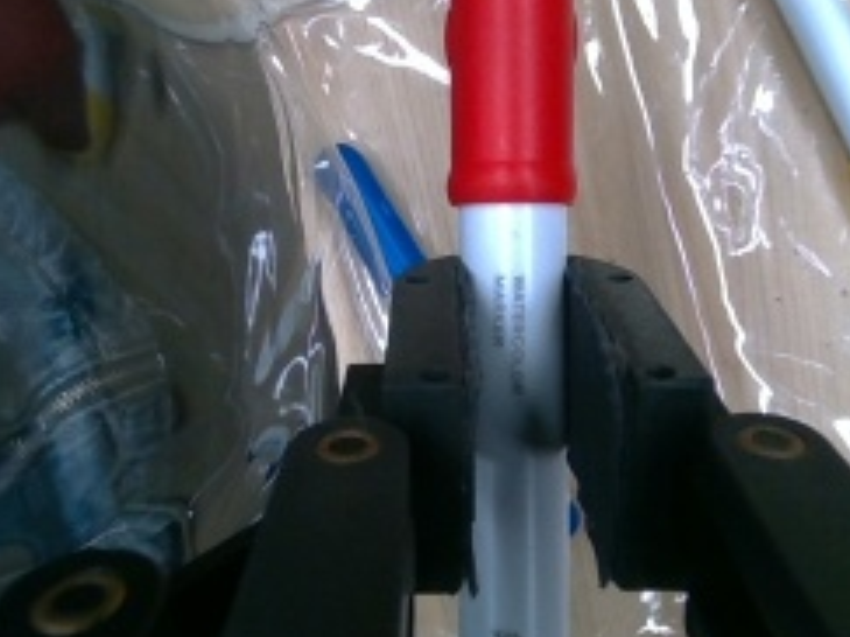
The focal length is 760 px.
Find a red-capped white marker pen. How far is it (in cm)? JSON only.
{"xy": [512, 19], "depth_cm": 11.0}
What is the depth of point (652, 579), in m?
0.08
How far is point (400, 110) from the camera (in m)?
0.23
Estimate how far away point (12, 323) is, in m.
0.27
